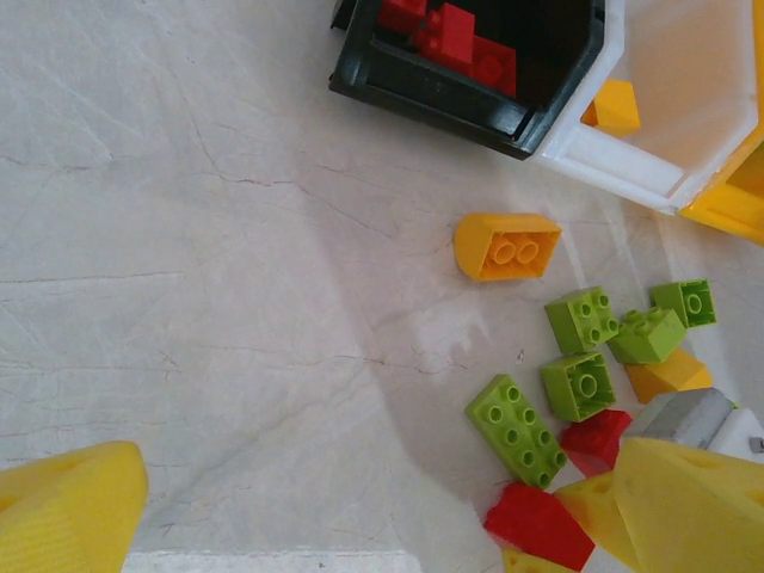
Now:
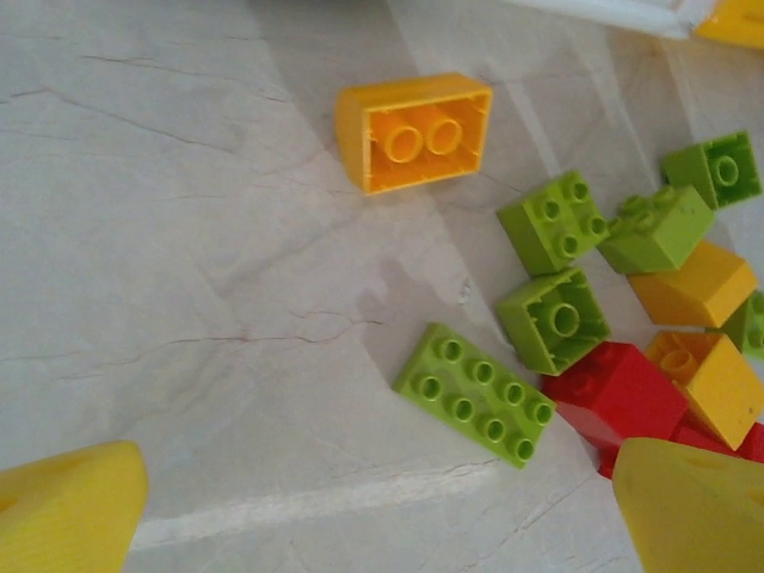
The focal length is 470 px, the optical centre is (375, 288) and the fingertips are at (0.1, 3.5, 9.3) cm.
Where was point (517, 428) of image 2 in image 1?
[542, 463]
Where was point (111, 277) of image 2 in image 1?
[310, 305]
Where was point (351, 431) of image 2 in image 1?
[438, 440]
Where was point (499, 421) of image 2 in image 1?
[532, 453]
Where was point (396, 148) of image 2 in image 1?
[499, 255]
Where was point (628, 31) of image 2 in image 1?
[637, 204]
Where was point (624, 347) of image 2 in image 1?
[621, 414]
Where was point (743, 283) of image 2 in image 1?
[702, 381]
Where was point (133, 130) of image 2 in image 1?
[337, 214]
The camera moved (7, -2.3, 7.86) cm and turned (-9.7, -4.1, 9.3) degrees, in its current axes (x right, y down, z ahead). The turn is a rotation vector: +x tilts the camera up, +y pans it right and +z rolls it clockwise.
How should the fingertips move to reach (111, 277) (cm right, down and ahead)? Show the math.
Match in image 1: (310, 305)
Lens distortion: small
With the camera's turn undone = (310, 305) rotated by (9.7, 4.1, -9.3) degrees = (341, 233)
Disparity in x = 341 − 111 = 230 px
Pixels from centre = 341 − 375 = -34 px
Depth = (focal length × move right − pixels from centre × move ahead) ÷ disparity = (470 × 7 − (-34) × 7.86) ÷ 230 = (3290 − (-267.24)) ÷ 230 = 3557.24 ÷ 230 = 15.5 cm
Right of the camera = (x − centre x) × depth ÷ focal length = (111 − 375) × 15.5 ÷ 470 = -8.7 cm
Down from the camera = (y − centre y) × depth ÷ focal length = (277 − 288) × 15.5 ÷ 470 = -0.4 cm
From the fingertips = (right, down, depth) − fingertips = (-8.7, -0.4, 15.5) − (0.1, 3.5, 9.3) = (-8.8, -3.9, 6.2) cm
Between the fingers? no
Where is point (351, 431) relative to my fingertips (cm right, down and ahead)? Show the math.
Match in image 1: (438, 440)
Lens distortion: small
With the camera's turn undone = (438, 440) rotated by (9.7, 4.1, -9.3) degrees = (487, 343)
Disparity in x = 487 − 351 = 136 px
Pixels from centre = 487 − 375 = 112 px
Depth = (focal length × move right − pixels from centre × move ahead) ÷ disparity = (470 × 7 − 112 × 7.86) ÷ 136 = (3290 − 880.32) ÷ 136 = 2409.68 ÷ 136 = 17.7 cm
Right of the camera = (x − centre x) × depth ÷ focal length = (351 − 375) × 17.7 ÷ 470 = -0.9 cm
Down from the camera = (y − centre y) × depth ÷ focal length = (431 − 288) × 17.7 ÷ 470 = 5.4 cm
From the fingertips = (right, down, depth) − fingertips = (-0.9, 5.4, 17.7) − (0.1, 3.5, 9.3) = (-1.0, 1.9, 8.4) cm
Between the fingers? no
